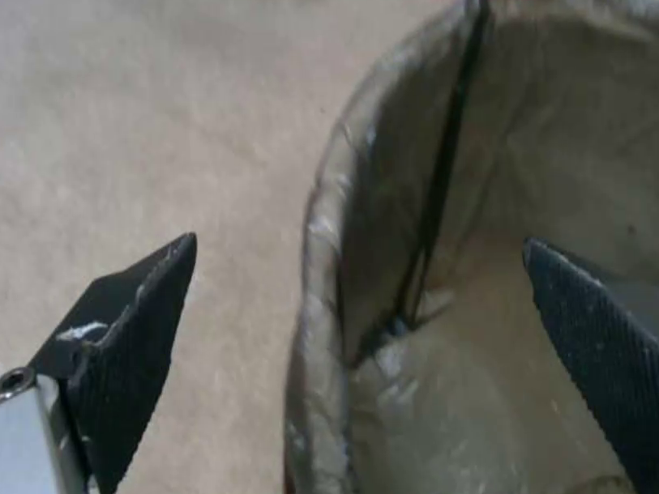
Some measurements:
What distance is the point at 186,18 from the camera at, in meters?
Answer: 0.485m.
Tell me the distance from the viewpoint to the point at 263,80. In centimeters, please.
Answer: 46.6cm.
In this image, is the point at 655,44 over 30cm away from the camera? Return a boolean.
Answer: False
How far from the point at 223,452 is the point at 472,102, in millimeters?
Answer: 258mm.
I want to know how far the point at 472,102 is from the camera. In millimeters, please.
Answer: 203mm.
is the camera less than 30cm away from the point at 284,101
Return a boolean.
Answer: False
